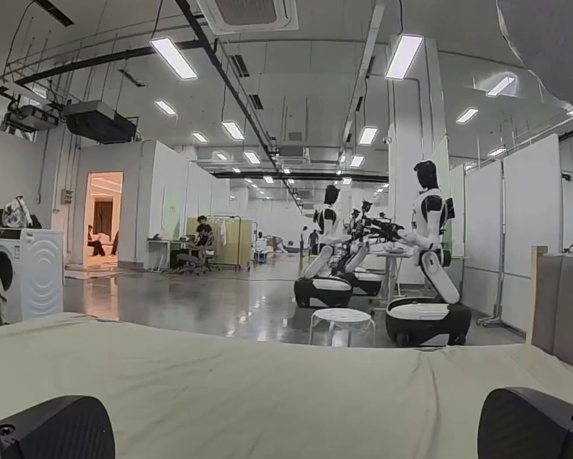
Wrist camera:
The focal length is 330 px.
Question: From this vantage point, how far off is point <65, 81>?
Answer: 640 centimeters.

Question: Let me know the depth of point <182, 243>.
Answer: 752 centimeters.

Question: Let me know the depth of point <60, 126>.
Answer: 668 centimeters.

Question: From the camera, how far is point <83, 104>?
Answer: 583 centimeters.

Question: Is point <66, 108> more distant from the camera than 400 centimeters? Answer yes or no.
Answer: Yes.

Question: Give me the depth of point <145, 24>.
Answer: 554 centimeters.

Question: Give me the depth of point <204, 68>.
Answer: 749 centimeters.

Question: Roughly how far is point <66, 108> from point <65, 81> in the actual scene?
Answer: 138 centimeters.

